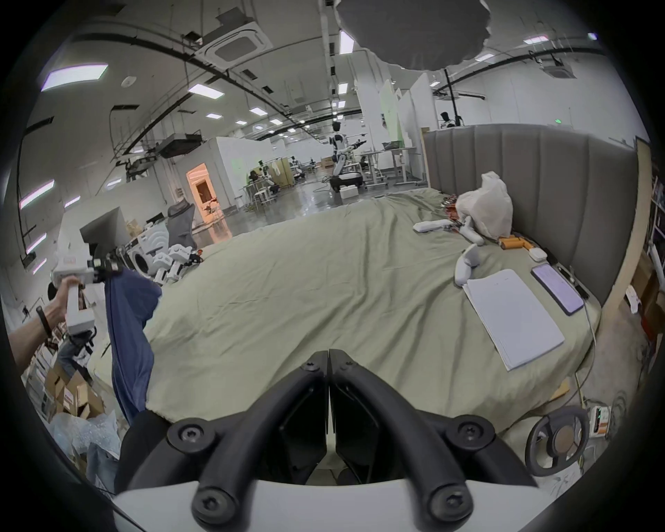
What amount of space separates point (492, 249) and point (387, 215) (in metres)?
0.462

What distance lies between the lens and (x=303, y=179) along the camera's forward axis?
6436 mm

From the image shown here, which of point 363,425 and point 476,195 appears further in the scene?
point 476,195

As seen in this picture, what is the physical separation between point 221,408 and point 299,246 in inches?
24.13

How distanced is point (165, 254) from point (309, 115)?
7277mm

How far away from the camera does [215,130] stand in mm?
5256

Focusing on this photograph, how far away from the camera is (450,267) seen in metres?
0.429

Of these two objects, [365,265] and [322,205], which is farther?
[322,205]

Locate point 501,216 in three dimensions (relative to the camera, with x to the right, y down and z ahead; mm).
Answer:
(475, -140, 411)

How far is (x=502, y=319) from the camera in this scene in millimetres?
260

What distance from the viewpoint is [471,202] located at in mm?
477

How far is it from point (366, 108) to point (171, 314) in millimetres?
6249

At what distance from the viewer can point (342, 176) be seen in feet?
12.704

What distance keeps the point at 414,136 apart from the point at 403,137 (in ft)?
0.776

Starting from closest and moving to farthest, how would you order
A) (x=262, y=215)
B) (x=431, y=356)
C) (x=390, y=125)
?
1. (x=431, y=356)
2. (x=390, y=125)
3. (x=262, y=215)

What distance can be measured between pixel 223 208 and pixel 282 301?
283.95 inches

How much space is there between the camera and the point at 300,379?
74 millimetres

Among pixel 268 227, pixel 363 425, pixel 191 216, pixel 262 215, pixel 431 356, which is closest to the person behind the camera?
pixel 363 425

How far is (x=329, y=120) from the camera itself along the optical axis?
5.755m

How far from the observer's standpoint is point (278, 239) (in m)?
0.907

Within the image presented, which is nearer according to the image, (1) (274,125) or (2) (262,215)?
(2) (262,215)

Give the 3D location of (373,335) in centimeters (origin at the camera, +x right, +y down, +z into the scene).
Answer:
(7.3, 12.3, 33.6)

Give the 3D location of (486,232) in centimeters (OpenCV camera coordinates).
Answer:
(44.8, -10.0, 45.7)
